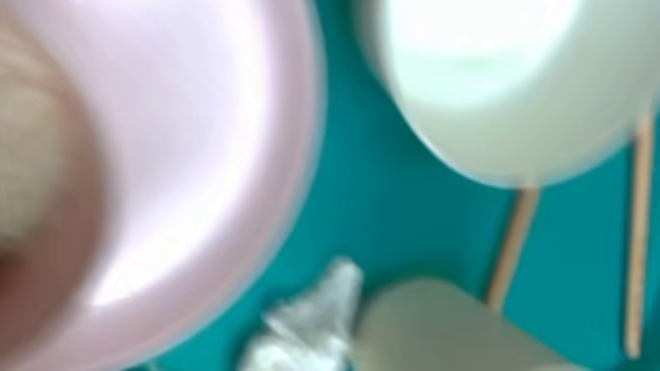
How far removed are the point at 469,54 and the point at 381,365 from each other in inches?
4.79

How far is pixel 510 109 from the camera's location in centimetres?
25.4

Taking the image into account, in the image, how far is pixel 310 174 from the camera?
249mm

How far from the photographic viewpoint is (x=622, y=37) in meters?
0.244

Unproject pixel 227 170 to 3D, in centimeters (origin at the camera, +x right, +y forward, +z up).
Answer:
(-3.7, 23.1, 0.5)

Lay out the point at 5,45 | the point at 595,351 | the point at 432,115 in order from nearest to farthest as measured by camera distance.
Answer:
1. the point at 5,45
2. the point at 432,115
3. the point at 595,351

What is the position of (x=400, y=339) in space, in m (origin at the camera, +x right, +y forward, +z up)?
(0.026, 0.254, -0.059)

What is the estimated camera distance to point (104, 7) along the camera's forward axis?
198 millimetres

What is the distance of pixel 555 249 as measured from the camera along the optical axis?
0.312 metres

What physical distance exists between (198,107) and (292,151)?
0.035m

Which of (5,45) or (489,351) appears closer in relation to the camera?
(5,45)

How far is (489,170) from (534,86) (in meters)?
0.051

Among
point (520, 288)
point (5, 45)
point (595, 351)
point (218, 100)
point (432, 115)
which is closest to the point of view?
point (5, 45)

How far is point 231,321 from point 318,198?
60 millimetres

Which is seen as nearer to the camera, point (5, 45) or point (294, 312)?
point (5, 45)

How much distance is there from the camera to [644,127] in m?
0.302

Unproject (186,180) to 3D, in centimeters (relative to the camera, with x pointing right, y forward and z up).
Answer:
(-5.0, 22.7, 0.2)

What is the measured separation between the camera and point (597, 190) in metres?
0.309

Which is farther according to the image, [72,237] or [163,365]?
[163,365]

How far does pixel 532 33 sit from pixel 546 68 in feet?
0.046

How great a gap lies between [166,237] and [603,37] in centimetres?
17.1

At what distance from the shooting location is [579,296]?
1.082 feet

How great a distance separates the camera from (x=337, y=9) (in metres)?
0.231
